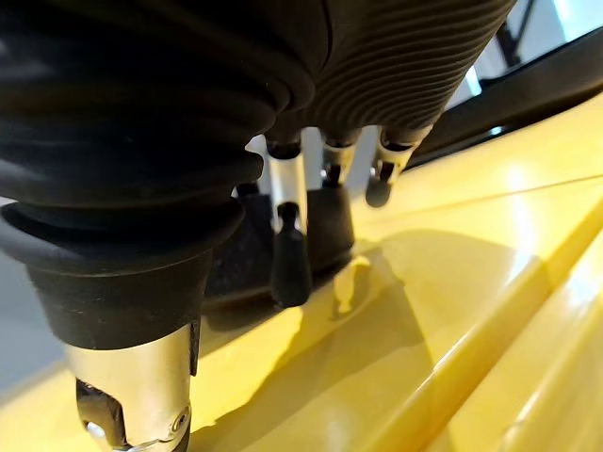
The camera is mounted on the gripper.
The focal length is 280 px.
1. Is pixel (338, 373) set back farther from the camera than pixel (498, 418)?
Yes.
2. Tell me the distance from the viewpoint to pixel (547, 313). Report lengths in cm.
It's 8.9cm away.
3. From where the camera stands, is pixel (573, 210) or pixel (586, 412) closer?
Pixel (586, 412) is the nearer one.
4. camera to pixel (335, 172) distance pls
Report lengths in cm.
Around 14.5cm.
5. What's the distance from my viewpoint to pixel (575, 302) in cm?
8.8cm or so.
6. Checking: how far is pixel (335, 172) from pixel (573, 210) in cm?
roughly 11.3cm
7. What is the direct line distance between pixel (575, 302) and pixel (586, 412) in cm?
Around 3.4cm, point to point.
